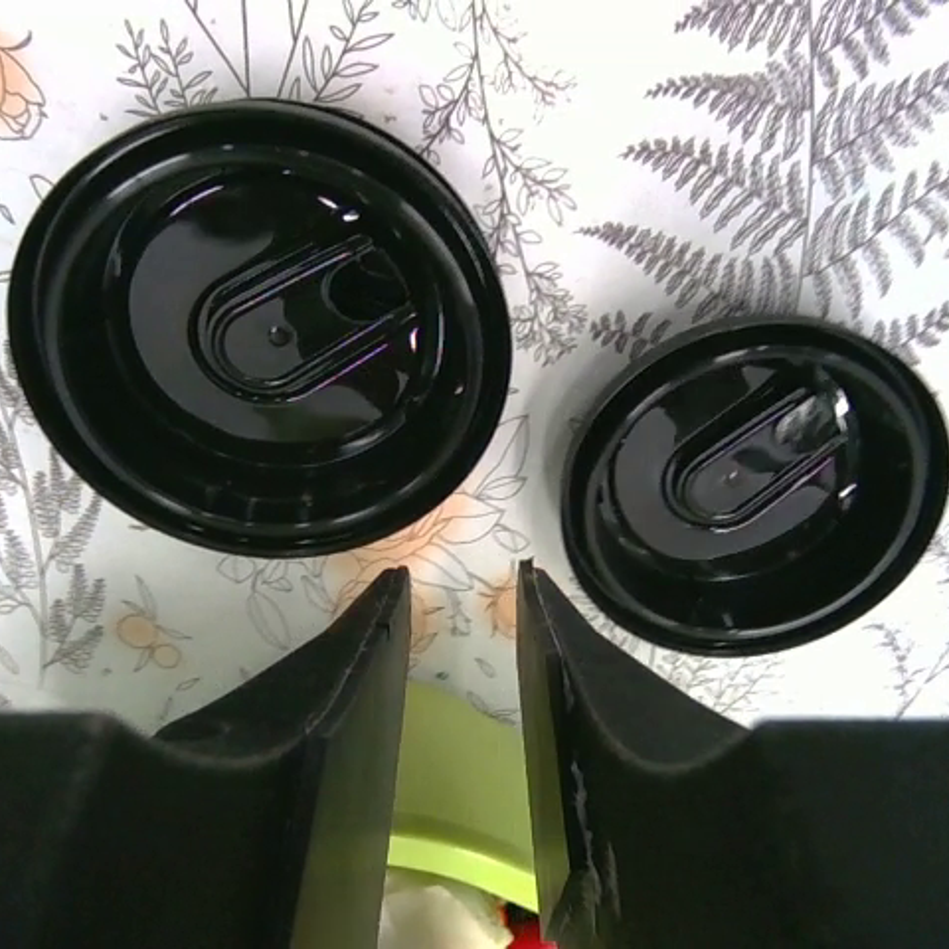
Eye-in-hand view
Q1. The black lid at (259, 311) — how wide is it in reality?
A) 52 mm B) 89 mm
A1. B

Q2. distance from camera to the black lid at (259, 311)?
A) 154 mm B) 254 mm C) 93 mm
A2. A

